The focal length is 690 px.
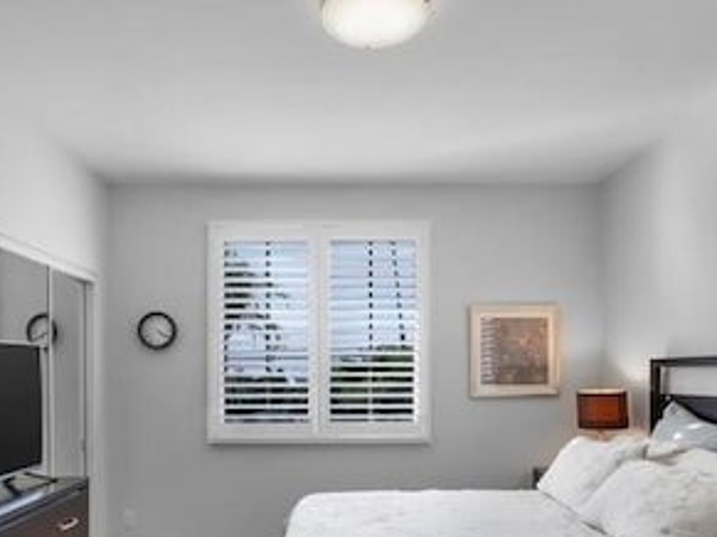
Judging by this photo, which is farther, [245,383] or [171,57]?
[245,383]

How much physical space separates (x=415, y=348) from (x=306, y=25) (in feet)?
8.44

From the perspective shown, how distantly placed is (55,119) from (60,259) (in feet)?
2.55

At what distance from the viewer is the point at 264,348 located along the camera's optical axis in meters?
4.73

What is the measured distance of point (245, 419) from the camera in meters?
4.65

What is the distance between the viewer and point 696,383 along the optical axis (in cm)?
358

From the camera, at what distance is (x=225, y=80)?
3.18 meters

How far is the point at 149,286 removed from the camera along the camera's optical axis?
4770 millimetres

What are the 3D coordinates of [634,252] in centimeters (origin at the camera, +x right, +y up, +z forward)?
(171, 7, 440)

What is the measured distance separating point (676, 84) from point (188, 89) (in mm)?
2226

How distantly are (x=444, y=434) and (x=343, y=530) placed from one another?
87.1 inches

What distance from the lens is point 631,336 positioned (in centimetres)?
439

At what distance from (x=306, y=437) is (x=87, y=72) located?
2628 millimetres

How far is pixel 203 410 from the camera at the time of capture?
4.65 metres

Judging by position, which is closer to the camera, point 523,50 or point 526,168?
point 523,50

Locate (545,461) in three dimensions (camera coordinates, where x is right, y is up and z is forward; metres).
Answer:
(1.29, -1.35, 4.65)

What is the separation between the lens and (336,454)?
4.63 meters

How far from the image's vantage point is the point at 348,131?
12.6 ft

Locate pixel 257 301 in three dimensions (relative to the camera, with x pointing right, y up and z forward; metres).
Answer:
(-0.70, -0.25, 4.77)

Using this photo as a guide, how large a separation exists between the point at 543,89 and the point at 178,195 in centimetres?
259
